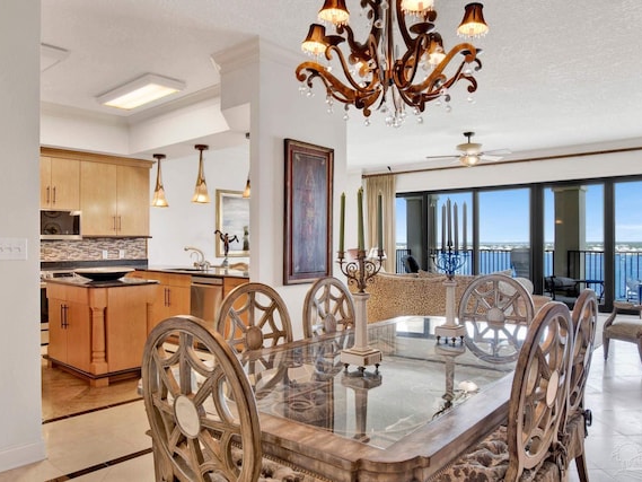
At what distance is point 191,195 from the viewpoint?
7770mm

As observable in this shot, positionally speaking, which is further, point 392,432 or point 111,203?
point 111,203

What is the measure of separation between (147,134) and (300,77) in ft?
12.4

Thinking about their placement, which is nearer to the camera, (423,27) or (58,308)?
(423,27)

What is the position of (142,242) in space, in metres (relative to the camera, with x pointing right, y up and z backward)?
(-2.57, -0.02, -6.88)

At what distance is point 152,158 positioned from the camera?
6319 mm

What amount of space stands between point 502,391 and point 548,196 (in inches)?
297

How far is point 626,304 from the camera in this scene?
5.01 metres

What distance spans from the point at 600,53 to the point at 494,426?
12.0ft

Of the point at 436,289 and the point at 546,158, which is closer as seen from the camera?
the point at 436,289

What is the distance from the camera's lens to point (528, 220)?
27.9 ft

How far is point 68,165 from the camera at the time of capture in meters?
5.90

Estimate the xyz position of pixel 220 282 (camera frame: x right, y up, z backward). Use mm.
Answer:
(-1008, -419, -4804)

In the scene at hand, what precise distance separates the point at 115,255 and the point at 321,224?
376 centimetres

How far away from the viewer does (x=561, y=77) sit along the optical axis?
449cm

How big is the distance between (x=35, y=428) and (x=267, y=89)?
2.72 meters

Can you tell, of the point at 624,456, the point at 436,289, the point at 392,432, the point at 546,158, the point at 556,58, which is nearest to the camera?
the point at 392,432

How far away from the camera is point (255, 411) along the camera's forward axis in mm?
1075

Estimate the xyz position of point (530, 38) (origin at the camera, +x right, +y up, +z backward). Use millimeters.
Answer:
(1569, 1510, -3615)

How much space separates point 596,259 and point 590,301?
273 inches

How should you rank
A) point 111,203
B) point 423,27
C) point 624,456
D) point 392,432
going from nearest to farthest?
point 392,432, point 423,27, point 624,456, point 111,203

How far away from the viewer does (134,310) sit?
169 inches

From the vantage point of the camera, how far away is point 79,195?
600 centimetres
